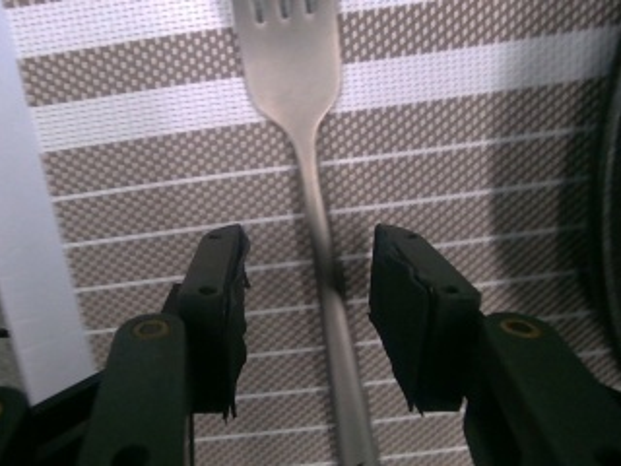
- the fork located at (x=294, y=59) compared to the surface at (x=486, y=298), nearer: fork located at (x=294, y=59)
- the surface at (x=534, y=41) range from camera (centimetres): 11
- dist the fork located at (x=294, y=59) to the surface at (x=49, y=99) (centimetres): 6
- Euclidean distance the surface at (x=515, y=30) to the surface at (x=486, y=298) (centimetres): 7
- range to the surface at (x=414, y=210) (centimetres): 11
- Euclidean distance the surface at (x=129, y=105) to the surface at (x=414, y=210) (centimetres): 8
